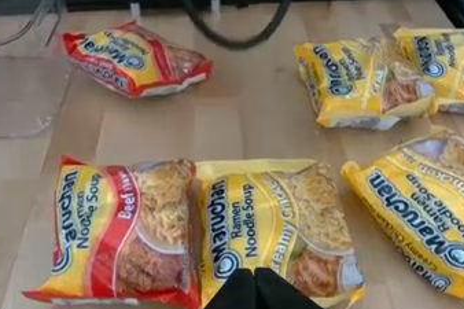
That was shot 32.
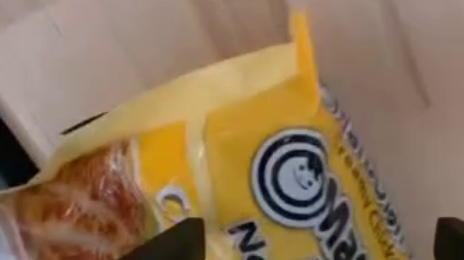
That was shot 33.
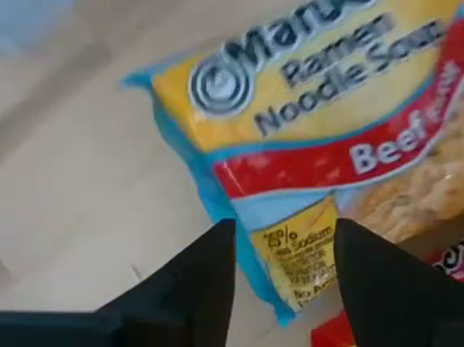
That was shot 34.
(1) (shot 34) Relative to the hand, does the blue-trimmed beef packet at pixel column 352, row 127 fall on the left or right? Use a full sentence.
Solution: The blue-trimmed beef packet at pixel column 352, row 127 lies to the gripper's right.
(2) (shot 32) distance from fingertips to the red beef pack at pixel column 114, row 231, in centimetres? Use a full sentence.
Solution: Measured from the fingertips, the red beef pack at pixel column 114, row 231 is 20.7 cm away.
